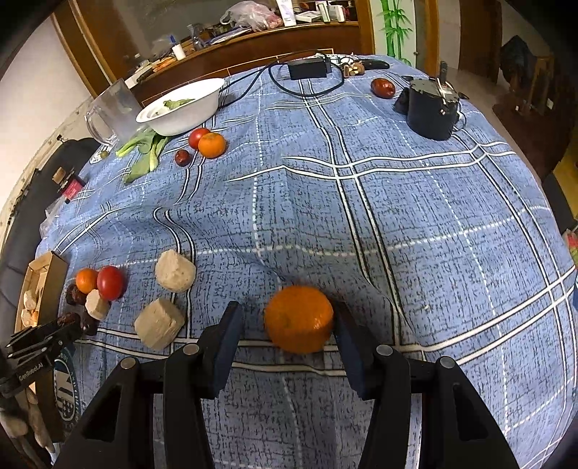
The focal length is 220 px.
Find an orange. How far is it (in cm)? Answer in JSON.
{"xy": [298, 313], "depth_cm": 10.0}
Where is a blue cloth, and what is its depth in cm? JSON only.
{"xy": [324, 192], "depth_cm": 16.4}
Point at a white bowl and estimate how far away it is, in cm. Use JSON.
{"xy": [167, 122], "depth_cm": 24.3}
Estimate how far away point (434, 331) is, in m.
0.10
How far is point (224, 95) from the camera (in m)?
0.33
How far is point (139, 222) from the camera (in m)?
0.17
